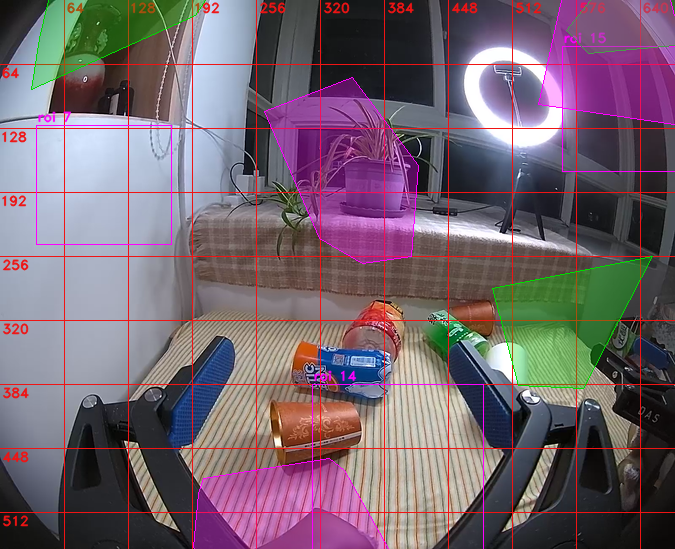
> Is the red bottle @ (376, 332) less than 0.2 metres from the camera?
No
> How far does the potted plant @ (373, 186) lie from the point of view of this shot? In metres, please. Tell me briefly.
Its depth is about 0.510 metres.
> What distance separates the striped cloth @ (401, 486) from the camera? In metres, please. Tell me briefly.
0.189 metres from the camera.
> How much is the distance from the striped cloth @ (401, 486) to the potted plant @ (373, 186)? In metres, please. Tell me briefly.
approx 0.504 metres
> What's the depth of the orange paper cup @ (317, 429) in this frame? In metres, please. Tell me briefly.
The orange paper cup @ (317, 429) sits about 0.210 metres away.
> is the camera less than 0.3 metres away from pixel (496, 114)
No
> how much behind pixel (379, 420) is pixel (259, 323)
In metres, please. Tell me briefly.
0.201 metres farther.
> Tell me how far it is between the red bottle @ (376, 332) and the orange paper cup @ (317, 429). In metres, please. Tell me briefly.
Close to 0.164 metres.
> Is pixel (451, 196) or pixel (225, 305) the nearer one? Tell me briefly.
Closer: pixel (225, 305)
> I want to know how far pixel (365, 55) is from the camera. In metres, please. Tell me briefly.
0.947 metres.
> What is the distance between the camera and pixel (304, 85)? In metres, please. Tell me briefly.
Pixel (304, 85) sits about 0.984 metres away.
